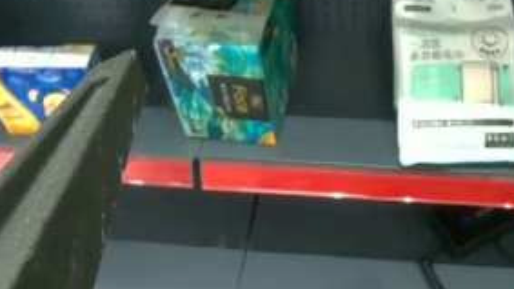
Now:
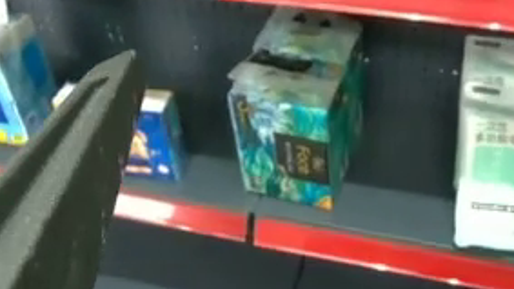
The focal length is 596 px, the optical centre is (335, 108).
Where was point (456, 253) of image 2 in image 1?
[403, 172]
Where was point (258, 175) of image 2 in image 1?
[198, 120]
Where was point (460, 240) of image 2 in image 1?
[405, 159]
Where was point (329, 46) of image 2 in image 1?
out of view
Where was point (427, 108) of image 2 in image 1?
[361, 32]
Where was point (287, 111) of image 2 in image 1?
[217, 52]
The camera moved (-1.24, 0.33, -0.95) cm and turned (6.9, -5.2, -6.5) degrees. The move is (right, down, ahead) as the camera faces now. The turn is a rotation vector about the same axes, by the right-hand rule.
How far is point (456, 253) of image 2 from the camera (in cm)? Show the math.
Match in image 1: (403, 172)
Lens distortion: small
With the camera's turn undone = (403, 172) rotated by (-6.9, 5.2, 6.5) degrees = (448, 258)
Shift in x = 448 - 456 = -8 px, too small to triangulate
Depth by eye ≈ 76.7 cm
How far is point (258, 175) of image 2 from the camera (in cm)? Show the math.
Match in image 1: (198, 120)
Lens distortion: small
With the camera's turn undone = (198, 120) rotated by (-6.9, 5.2, 6.5) degrees = (248, 179)
Shift in x = 248 - 258 = -10 px
Pixels from centre = 248 - 335 = -87 px
Depth = (focal length × move right - pixels from centre × move ahead) / shift = (596 × (-1.24) - (-87) × (-0.95)) / (-10) = (-739.04 - 82.65) / (-10) = -821.69 / (-10) = 82.2 cm
